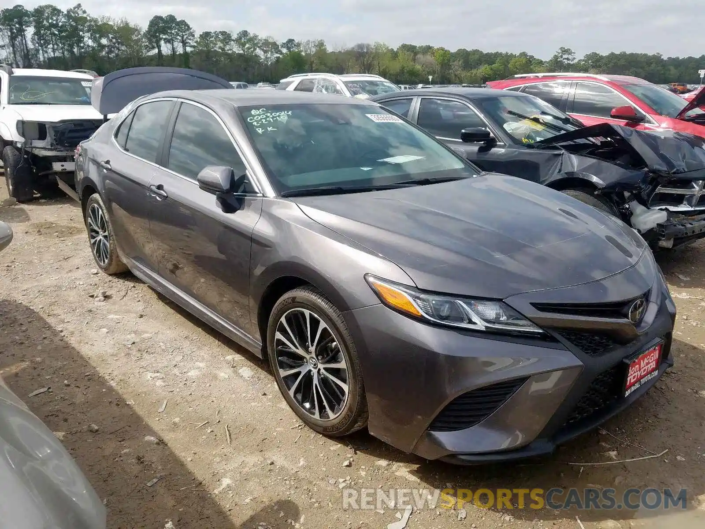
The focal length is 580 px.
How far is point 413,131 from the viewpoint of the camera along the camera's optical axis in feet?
13.1

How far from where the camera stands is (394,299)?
233cm

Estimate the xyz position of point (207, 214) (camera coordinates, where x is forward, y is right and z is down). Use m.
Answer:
(3.26, -0.82, -0.28)

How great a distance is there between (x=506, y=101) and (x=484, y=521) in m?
4.77

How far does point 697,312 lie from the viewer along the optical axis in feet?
14.4

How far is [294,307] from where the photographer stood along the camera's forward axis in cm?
277

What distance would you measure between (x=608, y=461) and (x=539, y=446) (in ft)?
2.05

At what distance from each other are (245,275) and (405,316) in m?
1.08

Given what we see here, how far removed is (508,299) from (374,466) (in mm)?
1025

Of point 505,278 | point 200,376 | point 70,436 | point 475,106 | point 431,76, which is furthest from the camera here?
point 431,76

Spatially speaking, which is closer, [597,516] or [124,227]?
[597,516]

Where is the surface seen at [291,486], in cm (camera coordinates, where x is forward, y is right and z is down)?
(255, -27, 98)

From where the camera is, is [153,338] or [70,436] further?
[153,338]

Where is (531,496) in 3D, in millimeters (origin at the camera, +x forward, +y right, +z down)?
(2479, 768, 994)

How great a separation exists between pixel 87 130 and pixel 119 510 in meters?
6.80

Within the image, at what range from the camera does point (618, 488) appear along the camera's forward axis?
99.1 inches

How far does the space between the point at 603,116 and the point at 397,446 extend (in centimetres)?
715

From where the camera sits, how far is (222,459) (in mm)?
2740

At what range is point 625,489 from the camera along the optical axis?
2508mm

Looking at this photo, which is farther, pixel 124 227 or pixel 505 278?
pixel 124 227

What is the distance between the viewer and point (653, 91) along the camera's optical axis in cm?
841

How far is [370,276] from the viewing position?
7.89 ft

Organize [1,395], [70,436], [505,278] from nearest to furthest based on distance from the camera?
1. [1,395]
2. [505,278]
3. [70,436]
